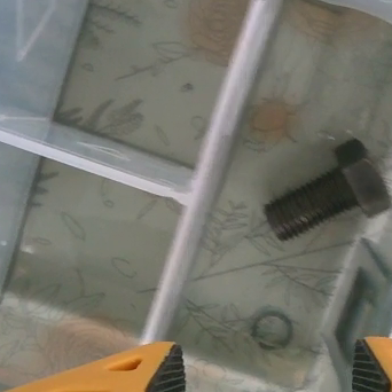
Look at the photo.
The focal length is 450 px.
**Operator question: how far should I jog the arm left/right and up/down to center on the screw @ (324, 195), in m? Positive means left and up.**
(-0.019, 0.008)

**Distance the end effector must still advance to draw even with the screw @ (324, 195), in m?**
0.065

